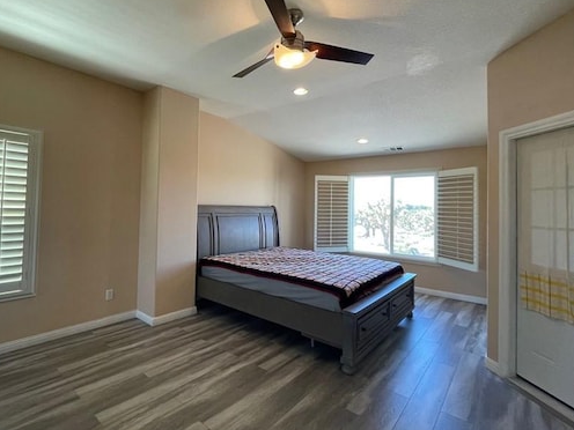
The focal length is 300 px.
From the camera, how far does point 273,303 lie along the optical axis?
330 cm

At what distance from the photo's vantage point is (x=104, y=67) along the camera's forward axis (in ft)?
9.54

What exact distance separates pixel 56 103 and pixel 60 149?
489mm

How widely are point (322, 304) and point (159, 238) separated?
2.00m

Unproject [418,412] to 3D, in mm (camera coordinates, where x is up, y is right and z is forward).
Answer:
(-1398, 912, 2305)

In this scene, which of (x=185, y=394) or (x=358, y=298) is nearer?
(x=185, y=394)

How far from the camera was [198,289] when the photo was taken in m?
3.96

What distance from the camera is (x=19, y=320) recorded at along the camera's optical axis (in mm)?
2691

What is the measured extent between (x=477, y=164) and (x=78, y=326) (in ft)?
19.4

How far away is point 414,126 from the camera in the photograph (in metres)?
4.38

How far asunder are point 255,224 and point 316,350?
97.8 inches

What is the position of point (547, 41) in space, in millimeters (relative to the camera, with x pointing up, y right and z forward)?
(1309, 1921, 2361)

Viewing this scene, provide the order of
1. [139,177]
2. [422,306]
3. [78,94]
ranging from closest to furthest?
[78,94], [139,177], [422,306]

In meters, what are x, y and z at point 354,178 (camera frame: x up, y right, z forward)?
(0.77, 1.34, 6.26)

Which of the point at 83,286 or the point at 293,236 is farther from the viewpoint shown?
the point at 293,236

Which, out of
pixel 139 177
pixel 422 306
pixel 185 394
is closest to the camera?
pixel 185 394

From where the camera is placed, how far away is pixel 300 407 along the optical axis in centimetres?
226

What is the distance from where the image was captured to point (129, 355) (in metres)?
2.76

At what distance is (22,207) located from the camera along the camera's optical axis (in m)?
2.65

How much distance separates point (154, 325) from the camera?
135 inches

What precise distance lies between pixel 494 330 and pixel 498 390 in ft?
1.58

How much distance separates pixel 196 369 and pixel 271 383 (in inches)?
26.7

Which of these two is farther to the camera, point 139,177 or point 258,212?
point 258,212
